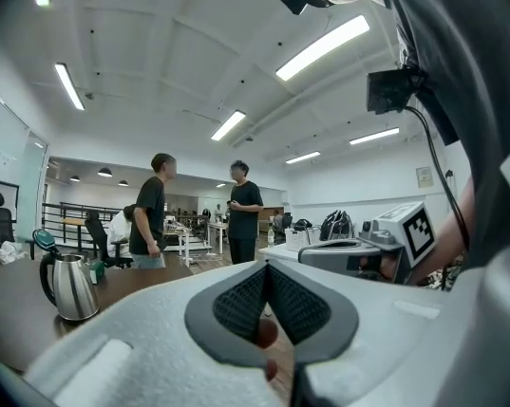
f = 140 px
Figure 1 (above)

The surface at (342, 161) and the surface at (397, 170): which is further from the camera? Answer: surface at (342, 161)
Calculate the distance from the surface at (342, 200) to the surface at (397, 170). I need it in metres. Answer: 2.00
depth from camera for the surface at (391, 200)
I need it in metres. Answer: 3.20
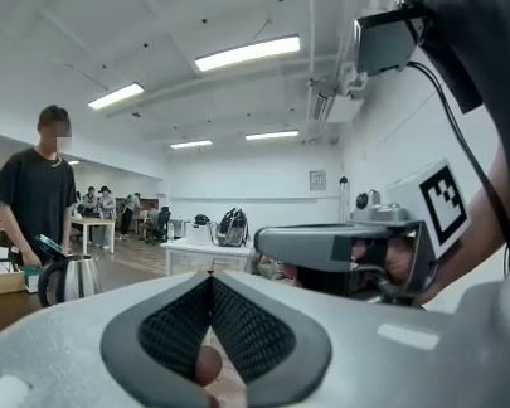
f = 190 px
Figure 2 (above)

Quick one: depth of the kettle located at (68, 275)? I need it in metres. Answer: 0.40
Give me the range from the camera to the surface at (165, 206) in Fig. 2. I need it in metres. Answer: 5.43
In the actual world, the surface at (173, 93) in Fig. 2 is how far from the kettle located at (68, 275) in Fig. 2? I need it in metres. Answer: 3.91
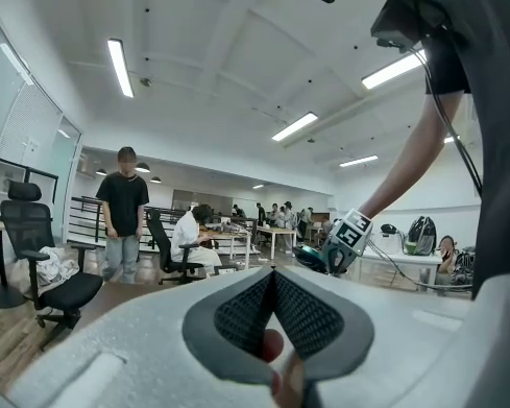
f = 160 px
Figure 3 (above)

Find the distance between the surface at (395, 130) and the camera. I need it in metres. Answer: 2.89
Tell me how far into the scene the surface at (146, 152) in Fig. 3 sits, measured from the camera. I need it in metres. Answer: 3.26
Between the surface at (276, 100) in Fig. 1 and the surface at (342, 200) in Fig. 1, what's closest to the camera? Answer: surface at (276, 100) in Fig. 1
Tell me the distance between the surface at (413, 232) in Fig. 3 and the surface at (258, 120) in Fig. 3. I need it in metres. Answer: 4.16
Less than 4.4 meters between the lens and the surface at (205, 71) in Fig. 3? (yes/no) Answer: Yes.
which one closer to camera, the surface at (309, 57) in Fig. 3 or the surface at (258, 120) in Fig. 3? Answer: surface at (309, 57) in Fig. 3
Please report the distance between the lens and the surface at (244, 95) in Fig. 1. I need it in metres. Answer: 2.74
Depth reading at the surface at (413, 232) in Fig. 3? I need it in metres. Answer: 1.13
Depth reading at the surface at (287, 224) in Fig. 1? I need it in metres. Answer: 5.19
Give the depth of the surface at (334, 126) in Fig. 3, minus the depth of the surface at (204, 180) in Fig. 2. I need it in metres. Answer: -2.34
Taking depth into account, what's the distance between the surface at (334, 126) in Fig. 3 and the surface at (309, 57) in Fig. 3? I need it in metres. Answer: 2.03
